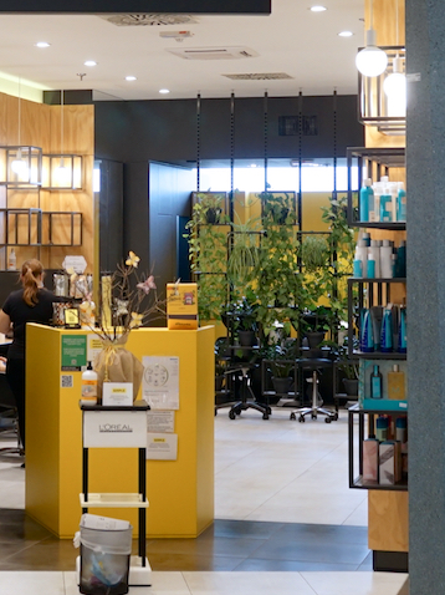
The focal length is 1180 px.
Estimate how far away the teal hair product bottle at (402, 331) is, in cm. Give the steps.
Opposite edges: (402, 305), (401, 352)
Physical span ≈ 23.2 cm
Apparent span = √((402 − 401)² + (352 − 305)²) = 47 px
Depth = focal length × physical span / apparent span = 1180 × 23.2 / 47 = 582.5 cm
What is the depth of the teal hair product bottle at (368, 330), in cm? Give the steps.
Opposite edges: (365, 308), (368, 352)
Physical span ≈ 21.5 cm
Apparent span = √((368 − 365)² + (352 − 308)²) = 44 px
Depth = focal length × physical span / apparent span = 1180 × 21.5 / 44 = 576.6 cm
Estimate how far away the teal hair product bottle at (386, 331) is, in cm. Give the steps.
Opposite edges: (387, 304), (387, 352)
Physical span ≈ 23.3 cm
Apparent span = 352 − 304 = 48 px
Depth = focal length × physical span / apparent span = 1180 × 23.3 / 48 = 572.8 cm
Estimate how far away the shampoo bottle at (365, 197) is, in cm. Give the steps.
Opposite edges: (366, 178), (366, 222)
Physical span ≈ 22.2 cm
Apparent span = 222 − 178 = 44 px
Depth = focal length × physical span / apparent span = 1180 × 22.2 / 44 = 595.4 cm
